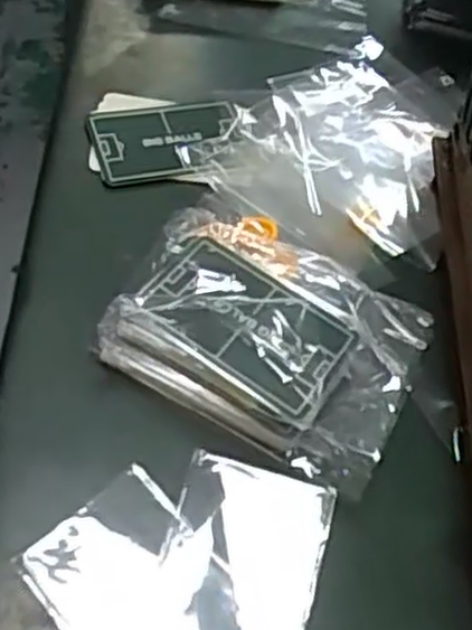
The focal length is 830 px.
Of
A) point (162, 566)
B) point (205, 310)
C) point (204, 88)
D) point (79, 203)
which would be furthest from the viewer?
point (204, 88)

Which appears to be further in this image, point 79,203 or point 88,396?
point 79,203

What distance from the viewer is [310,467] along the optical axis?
0.337 metres

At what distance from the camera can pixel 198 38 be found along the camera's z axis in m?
0.502

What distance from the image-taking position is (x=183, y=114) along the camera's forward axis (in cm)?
44.9

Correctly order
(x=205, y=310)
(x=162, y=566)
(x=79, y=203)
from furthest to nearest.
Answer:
(x=79, y=203) > (x=205, y=310) > (x=162, y=566)

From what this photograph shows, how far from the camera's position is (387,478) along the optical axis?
0.346 meters

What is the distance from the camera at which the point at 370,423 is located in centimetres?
34.9

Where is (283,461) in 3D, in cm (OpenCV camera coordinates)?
(1.9, 5.8, 33.8)

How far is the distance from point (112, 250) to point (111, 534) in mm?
131

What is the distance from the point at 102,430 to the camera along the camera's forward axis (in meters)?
0.342

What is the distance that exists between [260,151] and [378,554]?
0.215 m

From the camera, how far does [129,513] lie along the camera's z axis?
323mm

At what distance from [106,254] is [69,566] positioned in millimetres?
139

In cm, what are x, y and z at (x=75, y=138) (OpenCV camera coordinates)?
(-8.5, -9.4, 43.6)

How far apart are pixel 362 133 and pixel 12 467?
25.3cm

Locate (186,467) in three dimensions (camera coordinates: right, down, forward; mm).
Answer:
(-19, 59, 335)

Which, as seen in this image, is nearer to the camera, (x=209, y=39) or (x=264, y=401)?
(x=264, y=401)

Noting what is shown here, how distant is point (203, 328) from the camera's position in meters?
0.344

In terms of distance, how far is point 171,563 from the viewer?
315 millimetres

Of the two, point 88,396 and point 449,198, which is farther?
point 449,198

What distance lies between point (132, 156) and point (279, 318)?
0.451 feet

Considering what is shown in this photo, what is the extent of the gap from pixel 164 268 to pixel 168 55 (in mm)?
177
